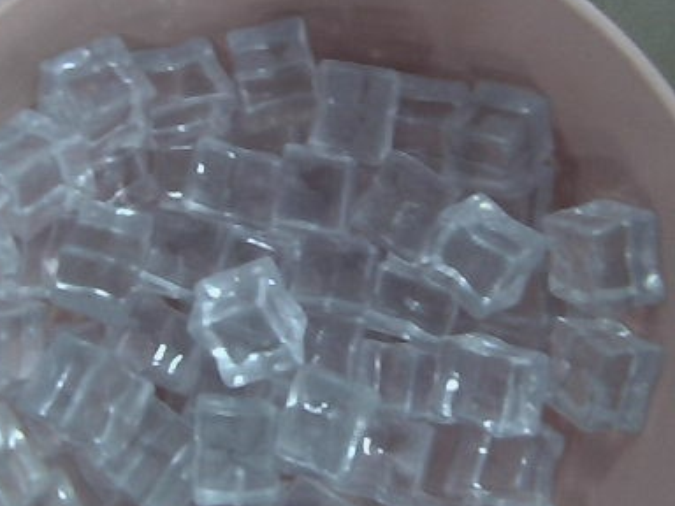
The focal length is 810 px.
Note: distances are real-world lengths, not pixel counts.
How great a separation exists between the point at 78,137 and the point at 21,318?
0.05 m

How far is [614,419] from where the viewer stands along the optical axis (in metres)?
0.21

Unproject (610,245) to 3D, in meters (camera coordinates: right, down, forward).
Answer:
(0.067, -0.002, 0.200)

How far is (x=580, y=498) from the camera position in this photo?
222mm

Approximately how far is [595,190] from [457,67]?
0.05 metres

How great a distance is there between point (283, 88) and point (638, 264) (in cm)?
10.1

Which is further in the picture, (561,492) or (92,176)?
(561,492)

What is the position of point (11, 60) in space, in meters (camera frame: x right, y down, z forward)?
(-0.073, -0.043, 0.178)

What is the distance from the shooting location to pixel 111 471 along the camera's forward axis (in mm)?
206

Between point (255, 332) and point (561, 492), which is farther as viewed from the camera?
point (561, 492)

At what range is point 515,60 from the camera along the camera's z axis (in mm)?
203

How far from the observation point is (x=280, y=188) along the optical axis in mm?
214

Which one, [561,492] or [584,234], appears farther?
[561,492]

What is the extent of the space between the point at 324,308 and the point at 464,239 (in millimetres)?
42

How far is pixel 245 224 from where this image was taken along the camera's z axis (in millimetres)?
214

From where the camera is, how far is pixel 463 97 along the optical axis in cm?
22.0

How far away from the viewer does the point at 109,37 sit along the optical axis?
197 mm

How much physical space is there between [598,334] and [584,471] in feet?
0.13

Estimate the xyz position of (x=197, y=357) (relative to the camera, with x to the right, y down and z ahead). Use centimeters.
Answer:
(-3.6, 2.7, 21.1)

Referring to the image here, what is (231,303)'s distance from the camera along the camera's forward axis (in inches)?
8.08

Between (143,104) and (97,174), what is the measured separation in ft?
0.07
